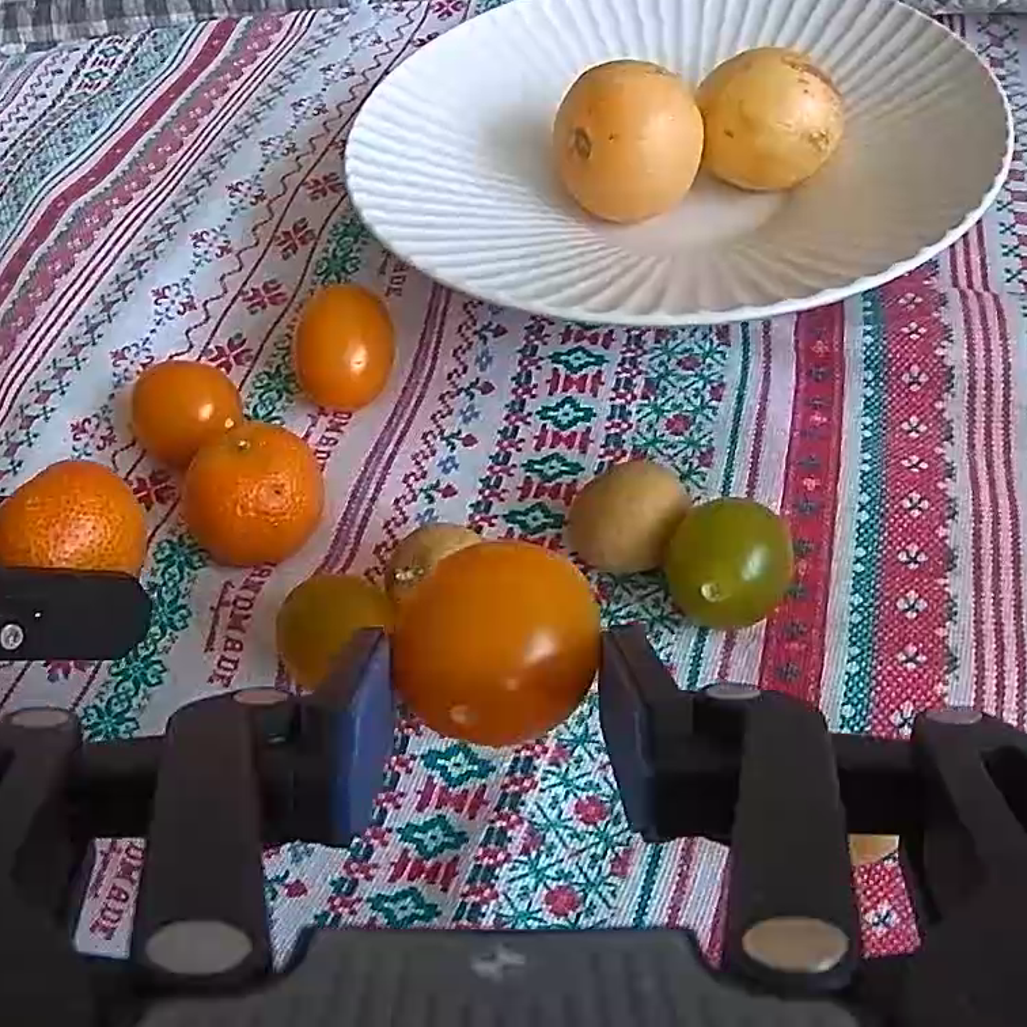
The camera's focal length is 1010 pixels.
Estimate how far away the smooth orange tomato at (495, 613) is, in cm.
13.9
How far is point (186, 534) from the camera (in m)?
0.272
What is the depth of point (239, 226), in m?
0.367
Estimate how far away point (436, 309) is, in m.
0.314
